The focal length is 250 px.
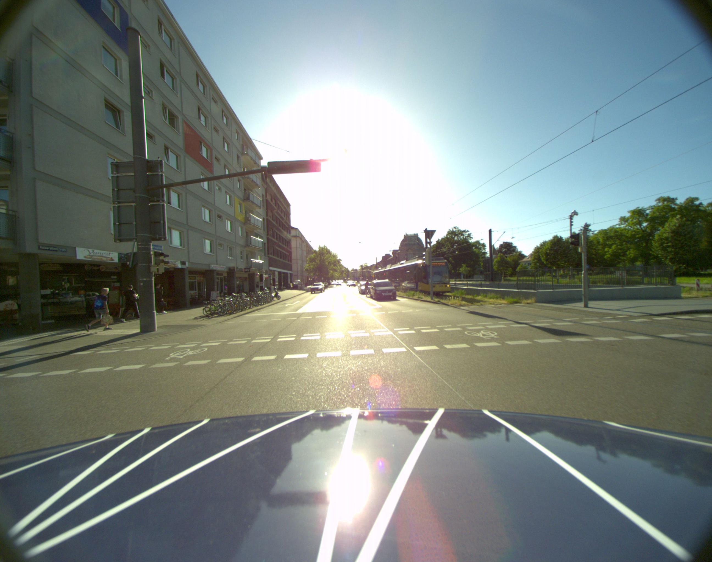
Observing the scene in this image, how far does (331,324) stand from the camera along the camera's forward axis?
10.5 meters

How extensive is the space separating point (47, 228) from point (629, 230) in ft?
297

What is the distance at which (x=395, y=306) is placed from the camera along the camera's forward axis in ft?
49.7

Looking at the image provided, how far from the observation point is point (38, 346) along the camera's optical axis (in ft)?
27.5

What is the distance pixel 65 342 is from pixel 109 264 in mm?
6716

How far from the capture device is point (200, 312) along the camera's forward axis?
54.1 ft

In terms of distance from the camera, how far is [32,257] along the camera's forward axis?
9517 millimetres

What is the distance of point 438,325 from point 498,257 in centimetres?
5382

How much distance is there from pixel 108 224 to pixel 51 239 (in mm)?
2712

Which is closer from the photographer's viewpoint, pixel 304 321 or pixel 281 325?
pixel 281 325

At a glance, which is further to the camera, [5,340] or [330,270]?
[330,270]

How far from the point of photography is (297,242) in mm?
73172

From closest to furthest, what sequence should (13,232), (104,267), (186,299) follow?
(13,232), (104,267), (186,299)

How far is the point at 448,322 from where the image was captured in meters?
9.11

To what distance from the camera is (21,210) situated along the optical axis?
9.18 metres

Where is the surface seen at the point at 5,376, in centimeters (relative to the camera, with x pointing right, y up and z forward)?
(-793, -208, 564)

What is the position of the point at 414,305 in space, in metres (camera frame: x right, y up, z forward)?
(3.53, -1.32, 15.43)

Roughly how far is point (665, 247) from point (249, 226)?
46250 mm

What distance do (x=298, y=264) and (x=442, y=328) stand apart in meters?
68.6

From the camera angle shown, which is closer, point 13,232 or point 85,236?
point 13,232

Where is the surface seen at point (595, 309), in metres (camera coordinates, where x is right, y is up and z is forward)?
(9.70, -1.07, 10.19)

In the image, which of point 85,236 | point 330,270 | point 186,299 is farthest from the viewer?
point 330,270

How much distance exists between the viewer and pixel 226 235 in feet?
82.8
